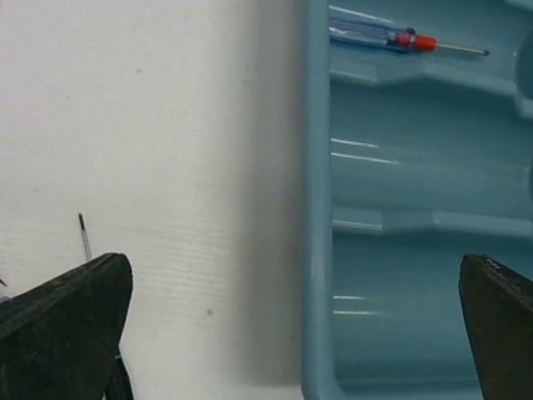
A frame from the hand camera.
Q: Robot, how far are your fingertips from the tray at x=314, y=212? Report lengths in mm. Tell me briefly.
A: Distance from the fingertips to the tray at x=314, y=212: 186 mm.
